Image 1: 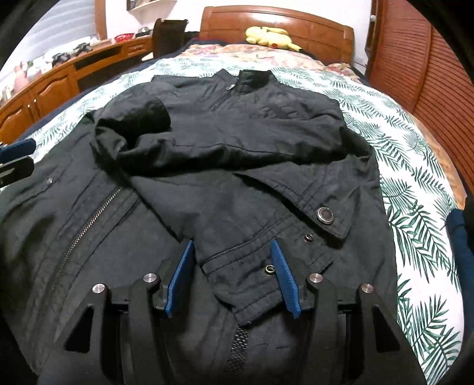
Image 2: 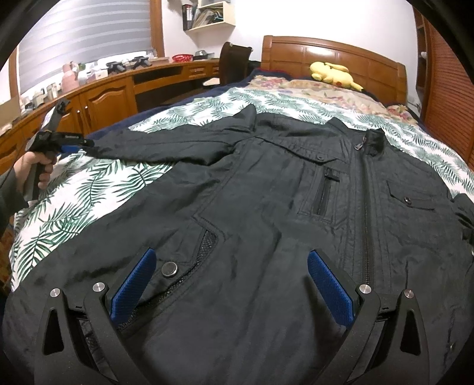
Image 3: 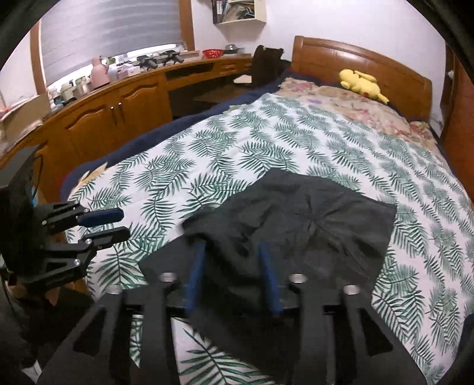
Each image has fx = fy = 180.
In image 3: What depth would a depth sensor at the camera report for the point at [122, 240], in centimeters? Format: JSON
{"answer_cm": 16.4}
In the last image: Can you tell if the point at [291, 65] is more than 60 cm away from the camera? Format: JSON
{"answer": true}
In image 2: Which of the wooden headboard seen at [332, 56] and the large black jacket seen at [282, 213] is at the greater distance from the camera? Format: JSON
{"answer": "wooden headboard"}
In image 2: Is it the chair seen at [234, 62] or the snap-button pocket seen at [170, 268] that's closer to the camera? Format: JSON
{"answer": "snap-button pocket"}
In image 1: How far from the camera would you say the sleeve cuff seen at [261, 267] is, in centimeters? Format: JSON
{"answer_cm": 10.8}
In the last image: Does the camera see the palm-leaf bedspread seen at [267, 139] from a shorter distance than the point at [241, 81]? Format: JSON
{"answer": true}
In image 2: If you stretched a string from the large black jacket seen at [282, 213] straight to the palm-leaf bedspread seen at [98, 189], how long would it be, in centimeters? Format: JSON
{"answer_cm": 27.4}
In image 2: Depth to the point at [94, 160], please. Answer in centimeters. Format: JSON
{"answer_cm": 33.3}
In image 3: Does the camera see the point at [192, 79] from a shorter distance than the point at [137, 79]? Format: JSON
{"answer": false}
